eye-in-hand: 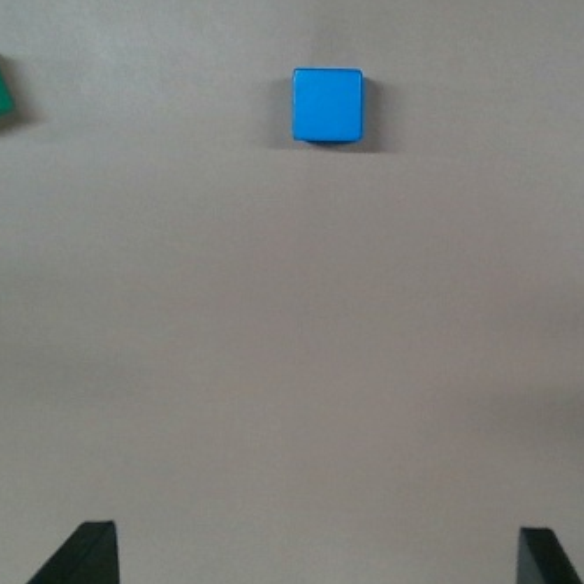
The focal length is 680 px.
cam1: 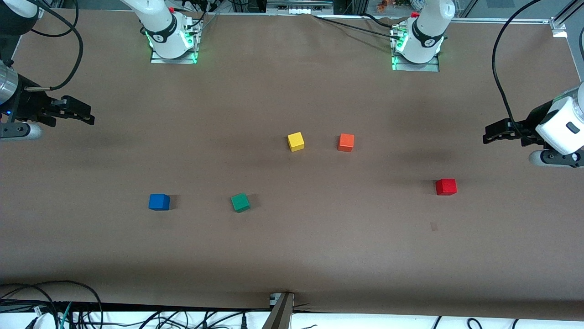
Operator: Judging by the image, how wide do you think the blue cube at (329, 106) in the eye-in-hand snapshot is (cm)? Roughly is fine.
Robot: About 5 cm
